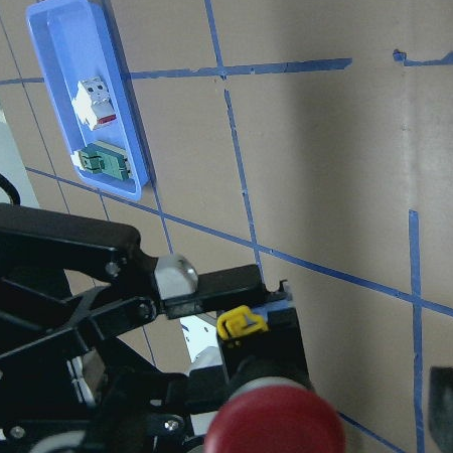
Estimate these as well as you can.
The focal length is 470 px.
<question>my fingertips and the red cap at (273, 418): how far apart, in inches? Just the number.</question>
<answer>0.8</answer>
